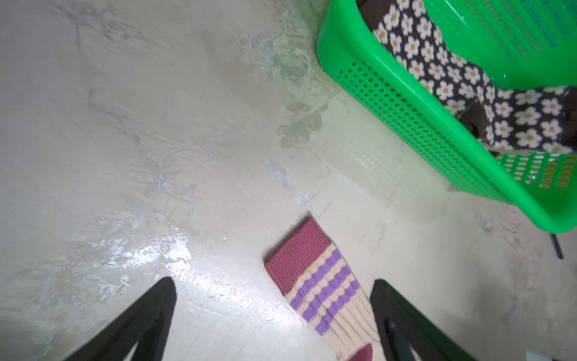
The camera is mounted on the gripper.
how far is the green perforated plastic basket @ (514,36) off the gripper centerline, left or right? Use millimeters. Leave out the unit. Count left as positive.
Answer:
-328
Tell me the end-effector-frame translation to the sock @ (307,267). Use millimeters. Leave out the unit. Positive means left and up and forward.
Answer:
-32, -101, 96
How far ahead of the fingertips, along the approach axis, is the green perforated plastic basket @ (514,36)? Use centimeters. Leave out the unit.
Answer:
26.9
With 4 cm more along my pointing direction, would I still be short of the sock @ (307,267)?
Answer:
Yes
